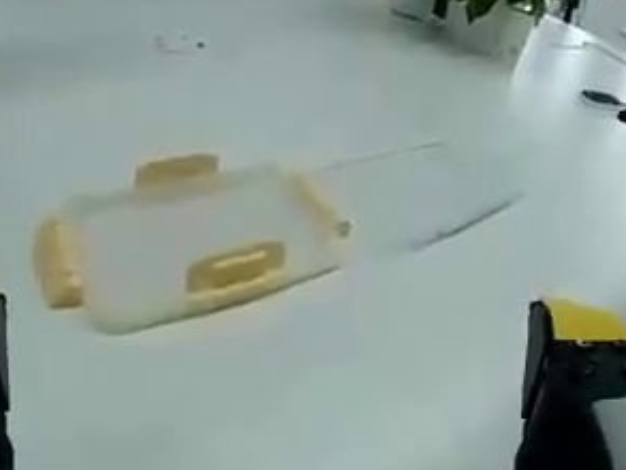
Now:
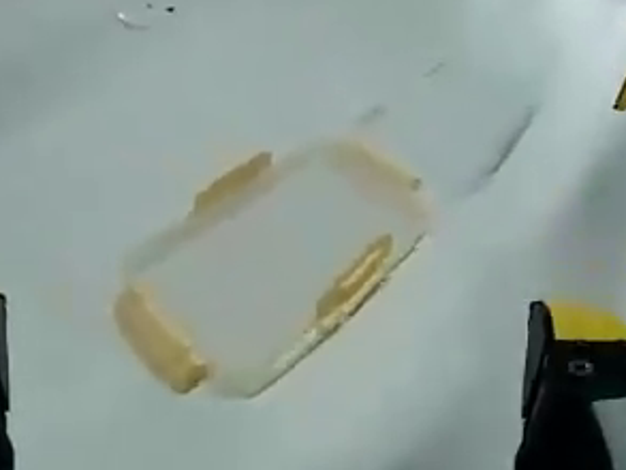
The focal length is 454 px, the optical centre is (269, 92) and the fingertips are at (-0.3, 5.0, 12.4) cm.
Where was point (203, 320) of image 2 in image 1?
[100, 262]
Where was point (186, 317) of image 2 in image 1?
[86, 254]
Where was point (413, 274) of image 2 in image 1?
[307, 295]
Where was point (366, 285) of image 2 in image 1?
[251, 283]
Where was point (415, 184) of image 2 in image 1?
[342, 228]
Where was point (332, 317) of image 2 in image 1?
[204, 295]
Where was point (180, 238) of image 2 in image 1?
[117, 203]
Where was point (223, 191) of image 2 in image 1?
[161, 175]
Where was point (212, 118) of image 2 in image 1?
[192, 130]
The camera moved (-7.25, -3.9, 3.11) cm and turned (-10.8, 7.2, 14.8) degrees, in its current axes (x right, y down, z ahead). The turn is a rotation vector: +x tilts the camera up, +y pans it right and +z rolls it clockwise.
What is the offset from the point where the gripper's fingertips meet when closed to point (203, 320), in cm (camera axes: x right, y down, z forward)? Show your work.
Match in image 1: (100, 262)
Lens distortion: significant, but it mostly cancels in the depth
Corrected for the turn = (100, 262) rotated by (10.8, -7.2, -14.8) degrees = (83, 220)
Parallax in x = 83 - 203 = -120 px
Pixels from centre = 83 - 269 = -186 px
Depth = (focal length * move right - pixels from centre * move ahead) / parallax = (454 * (-7.25) - (-186) * 3.11) / (-120) = (-3291.5 - (-578.46)) / (-120) = -2713.04 / (-120) = 22.6 cm
Right of the camera ≈ -3.6 cm
Down from the camera ≈ 12.6 cm
From the fingertips = (right, down, depth) - fingertips = (-3.6, 12.6, 22.6) - (-0.3, 5.0, 12.4) = (-3.3, 7.6, 10.2) cm
Between the fingers? no
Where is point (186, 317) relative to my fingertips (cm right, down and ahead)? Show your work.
Match in image 1: (86, 254)
Lens distortion: significant, but it mostly cancels in the depth
Corrected for the turn = (86, 254) rotated by (10.8, -7.2, -14.8) degrees = (67, 217)
Parallax in x = 67 - 186 = -119 px
Pixels from centre = 67 - 269 = -202 px
Depth = (focal length * move right - pixels from centre * move ahead) / parallax = (454 * (-7.25) - (-202) * 3.11) / (-119) = (-3291.5 - (-628.22)) / (-119) = -2663.28 / (-119) = 22.4 cm
Right of the camera ≈ -4.6 cm
Down from the camera ≈ 12.3 cm
From the fingertips = (right, down, depth) - fingertips = (-4.6, 12.3, 22.4) - (-0.3, 5.0, 12.4) = (-4.3, 7.3, 10.0) cm
Between the fingers? no
